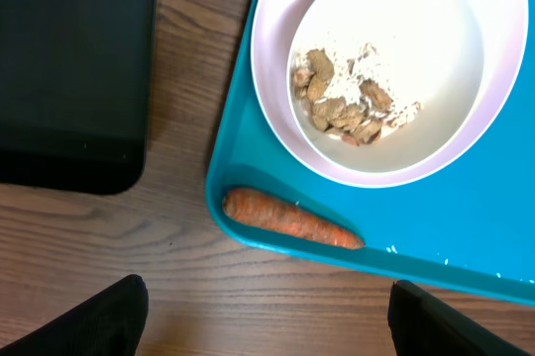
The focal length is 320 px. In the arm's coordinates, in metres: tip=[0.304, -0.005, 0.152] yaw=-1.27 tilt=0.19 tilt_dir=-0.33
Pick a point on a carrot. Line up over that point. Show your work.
Carrot: at (254, 209)
Where the gripper would land: (245, 161)
Error right in the picture ≈ 0.005 m
Error up in the picture ≈ -0.029 m
Picture right, in the arm's axes = (cos(yaw), sin(yaw)) = (cos(-1.27), sin(-1.27)) = (0.296, -0.955)
Picture up, in the arm's axes = (-sin(yaw), cos(yaw)) = (0.955, 0.296)
Move = error right · picture right + error up · picture up = 0.005 · (0.296, -0.955) + (-0.029) · (0.955, 0.296) = (-0.026, -0.013) m
Goal = tip + move = (0.304, -0.005) + (-0.026, -0.013) = (0.278, -0.018) m
Distance to move = √((-0.026)² + (-0.013)²) = 0.029 m
Lined up already (within 0.02 m)? 0.029 ≥ 0.02, so no
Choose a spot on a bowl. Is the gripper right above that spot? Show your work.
Bowl: at (482, 73)
Where the gripper would land: (245, 161)
Error right in the picture ≈ 0.142 m
Error up in the picture ≈ 0.066 m
Picture right, in the arm's axes = (cos(yaw), sin(yaw)) = (cos(-1.27), sin(-1.27)) = (0.296, -0.955)
Picture up, in the arm's axes = (-sin(yaw), cos(yaw)) = (0.955, 0.296)
Move = error right · picture right + error up · picture up = 0.142 · (0.296, -0.955) + 0.066 · (0.955, 0.296) = (0.105, -0.116) m
Goal = tip + move = (0.304, -0.005) + (0.105, -0.116) = (0.409, -0.121) m
Distance to move = √(0.105² + (-0.116)²) = 0.156 m
Lined up (within 0.02 m)? 0.156 ≥ 0.02, so no
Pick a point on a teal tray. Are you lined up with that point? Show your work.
Teal tray: at (481, 225)
Where the gripper would land: (245, 161)
Error right in the picture ≈ 0.212 m
Error up in the picture ≈ -0.064 m
Picture right, in the arm's axes = (cos(yaw), sin(yaw)) = (cos(-1.27), sin(-1.27)) = (0.296, -0.955)
Picture up, in the arm's axes = (-sin(yaw), cos(yaw)) = (0.955, 0.296)
Move = error right · picture right + error up · picture up = 0.212 · (0.296, -0.955) + (-0.064) · (0.955, 0.296) = (0.002, -0.221) m
Goal = tip + move = (0.304, -0.005) + (0.002, -0.221) = (0.306, -0.226) m
Distance to move = √(0.002² + (-0.221)²) = 0.221 m
Lined up (within 0.02 m)? 0.221 ≥ 0.02, so no
